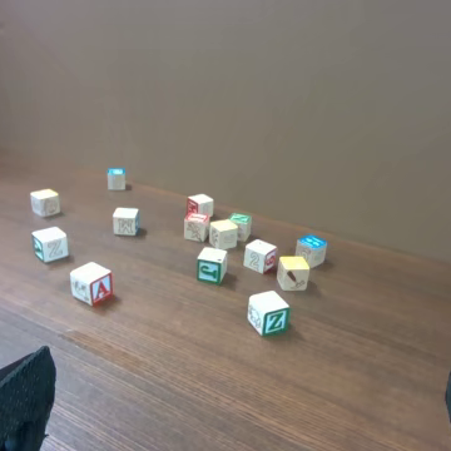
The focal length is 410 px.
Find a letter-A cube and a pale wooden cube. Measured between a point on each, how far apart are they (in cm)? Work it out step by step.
Letter-A cube: at (89, 277), depth ≈ 41.5 cm
Pale wooden cube: at (50, 244), depth ≈ 48.1 cm
Gap in the image plane ≈ 7.9 cm
Depth gap = 48.1 - 41.5 = 6.6 cm
Straight-line distance = √(gap in the image plane² + depth gap²) = √(7.9² + 6.6²) = 10.3 cm
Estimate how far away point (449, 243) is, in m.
0.581
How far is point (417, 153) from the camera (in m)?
0.559
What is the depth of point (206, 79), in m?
0.652
